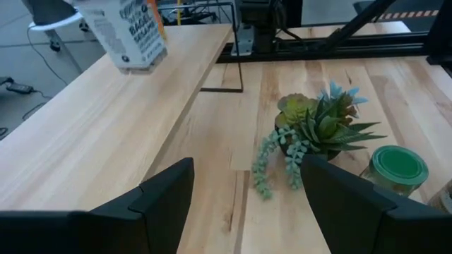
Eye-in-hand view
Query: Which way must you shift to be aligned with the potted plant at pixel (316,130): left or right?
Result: My answer: right.
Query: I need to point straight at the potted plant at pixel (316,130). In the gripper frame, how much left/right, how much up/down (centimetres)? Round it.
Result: Move 10 cm right and 4 cm down.
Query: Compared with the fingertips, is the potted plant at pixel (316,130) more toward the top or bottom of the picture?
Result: The potted plant at pixel (316,130) is nearer the top of the picture than the fingertips.
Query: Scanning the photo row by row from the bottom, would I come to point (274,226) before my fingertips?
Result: Yes.
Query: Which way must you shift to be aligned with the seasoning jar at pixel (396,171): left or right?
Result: My answer: right.
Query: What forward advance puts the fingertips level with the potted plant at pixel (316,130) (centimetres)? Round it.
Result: 16 cm in the pointing direction.
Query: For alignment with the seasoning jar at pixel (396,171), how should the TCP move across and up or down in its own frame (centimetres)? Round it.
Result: You'd move 15 cm right and 5 cm down.
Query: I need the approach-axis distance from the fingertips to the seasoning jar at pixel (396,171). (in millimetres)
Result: 89 mm ahead.
